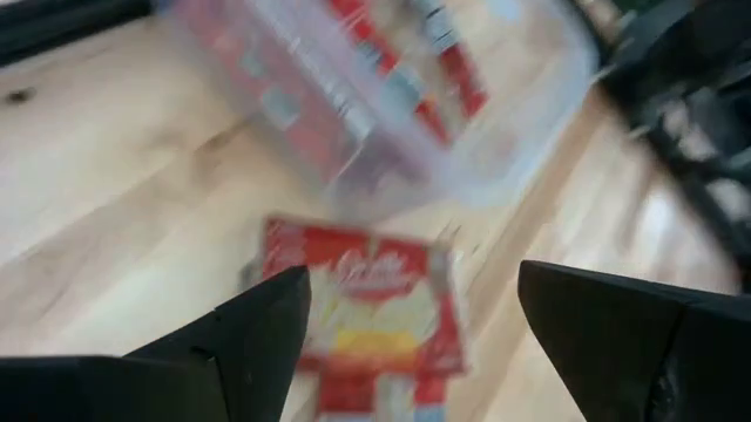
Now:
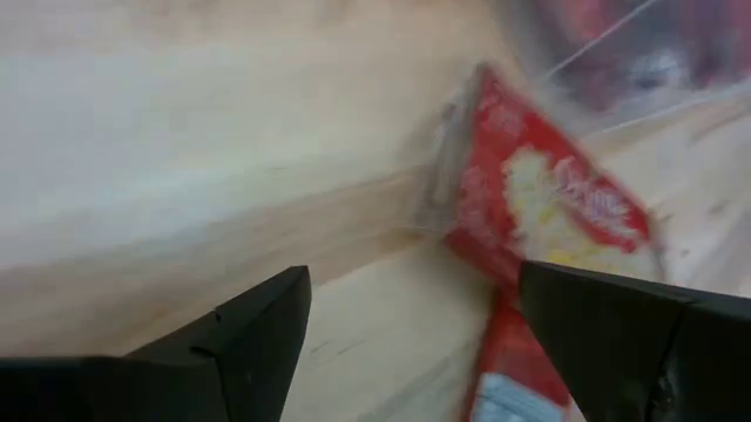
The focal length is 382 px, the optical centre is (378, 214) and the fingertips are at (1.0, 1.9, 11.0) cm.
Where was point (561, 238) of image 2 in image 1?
[345, 319]
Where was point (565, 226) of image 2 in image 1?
[348, 308]
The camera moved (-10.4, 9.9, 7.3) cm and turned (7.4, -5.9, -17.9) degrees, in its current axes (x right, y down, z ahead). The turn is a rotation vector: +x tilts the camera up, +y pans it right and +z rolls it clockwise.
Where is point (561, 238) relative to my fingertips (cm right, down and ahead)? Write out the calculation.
Match in image 1: (345, 319)
Lens distortion: small
Corrected for the turn = (345, 319) rotated by (-7.4, 5.9, 17.9) degrees = (344, 363)
Shift in x = 344 - 561 = -217 px
Pixels from centre = 344 - 378 = -34 px
Depth = (focal length × move right - pixels from centre × move ahead) / shift = (382 × (-10.4) - (-34) × 7.3) / (-217) = (-3972.8 - (-248.2)) / (-217) = -3724.6 / (-217) = 17.2 cm
Right of the camera = (x - centre x) × depth / focal length = (561 - 378) × 17.2 / 382 = 8.2 cm
Down from the camera = (y - centre y) × depth / focal length = (238 - 214) × 17.2 / 382 = 1.1 cm
Offset = (right, down, depth) - fingertips = (8.2, 1.1, 17.2) - (1.0, 1.9, 11.0) = (7.2, -0.8, 6.2) cm
Between the fingers? no
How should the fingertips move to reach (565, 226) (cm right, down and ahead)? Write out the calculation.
Match in image 1: (348, 308)
Lens distortion: small
Corrected for the turn = (348, 308) rotated by (-7.4, 5.9, 17.9) degrees = (350, 352)
Shift in x = 350 - 565 = -215 px
Pixels from centre = 350 - 378 = -28 px
Depth = (focal length × move right - pixels from centre × move ahead) / shift = (382 × (-10.4) - (-28) × 7.3) / (-215) = (-3972.8 - (-204.4)) / (-215) = -3768.4 / (-215) = 17.5 cm
Right of the camera = (x - centre x) × depth / focal length = (565 - 378) × 17.5 / 382 = 8.6 cm
Down from the camera = (y - centre y) × depth / focal length = (226 - 214) × 17.5 / 382 = 0.5 cm
Offset = (right, down, depth) - fingertips = (8.6, 0.5, 17.5) - (1.0, 1.9, 11.0) = (7.6, -1.4, 6.5) cm
Between the fingers? no
